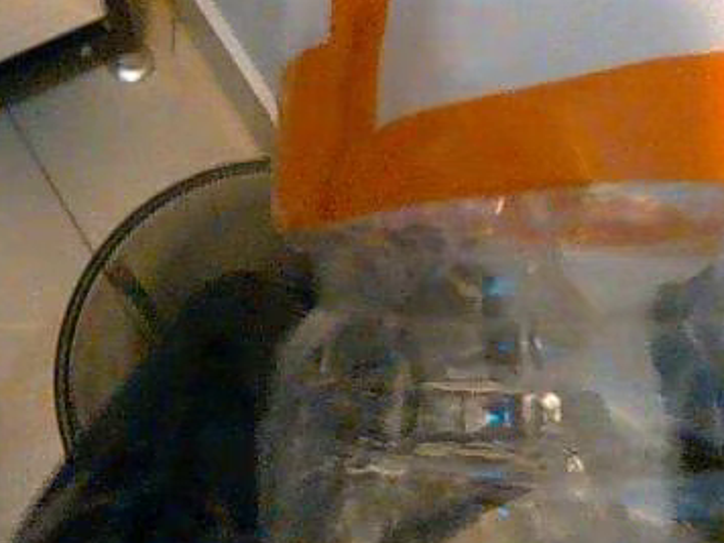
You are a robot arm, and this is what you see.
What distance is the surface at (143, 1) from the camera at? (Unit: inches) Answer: 33.2 inches
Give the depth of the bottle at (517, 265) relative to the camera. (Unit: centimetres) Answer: 6.9 centimetres
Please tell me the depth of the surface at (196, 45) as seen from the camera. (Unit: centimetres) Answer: 84.0 centimetres
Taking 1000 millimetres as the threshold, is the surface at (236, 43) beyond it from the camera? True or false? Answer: false
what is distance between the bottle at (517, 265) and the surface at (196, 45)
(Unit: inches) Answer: 32.5 inches
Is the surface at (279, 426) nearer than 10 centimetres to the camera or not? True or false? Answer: true
